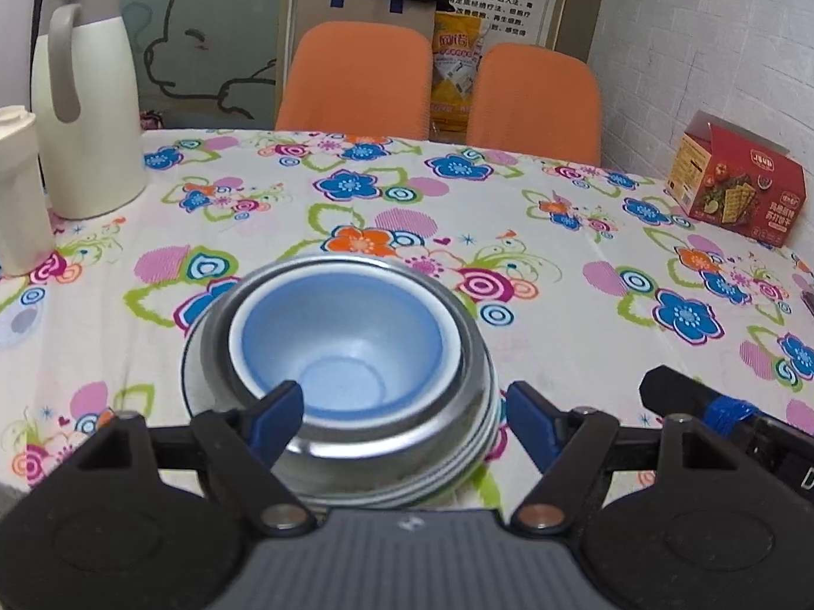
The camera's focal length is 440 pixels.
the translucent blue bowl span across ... 11 cm.
